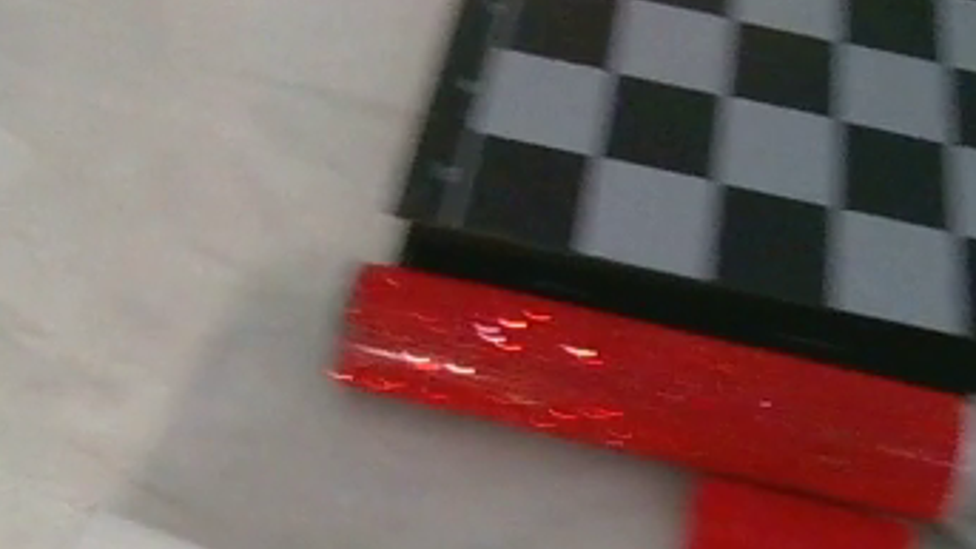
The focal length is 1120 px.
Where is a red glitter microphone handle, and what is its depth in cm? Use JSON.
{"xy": [561, 371], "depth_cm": 32.3}
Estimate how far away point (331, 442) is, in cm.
34.3
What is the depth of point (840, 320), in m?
0.34
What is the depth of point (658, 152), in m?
0.37
